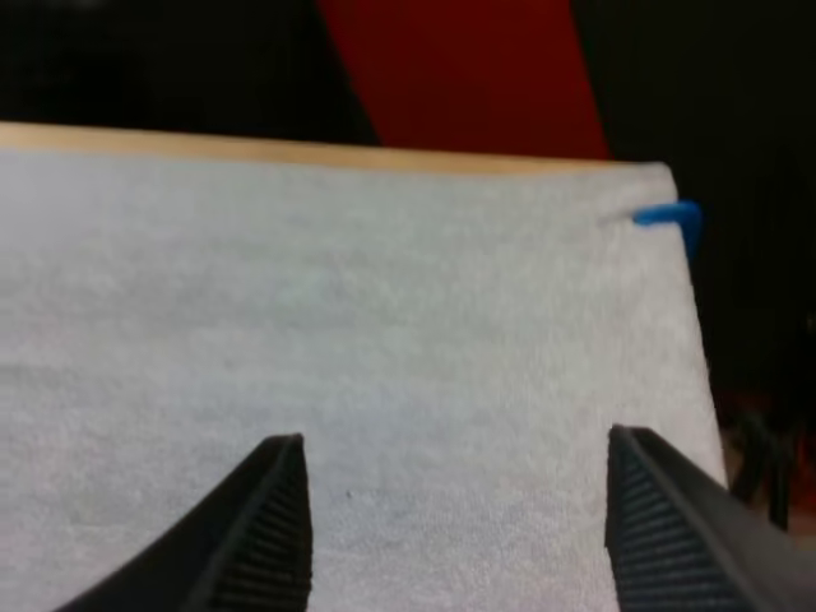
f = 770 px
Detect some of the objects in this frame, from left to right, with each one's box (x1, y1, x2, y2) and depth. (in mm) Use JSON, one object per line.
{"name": "white cloth", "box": [0, 152, 723, 612], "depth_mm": 536}
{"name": "blue plastic clip", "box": [632, 200, 703, 261], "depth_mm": 630}

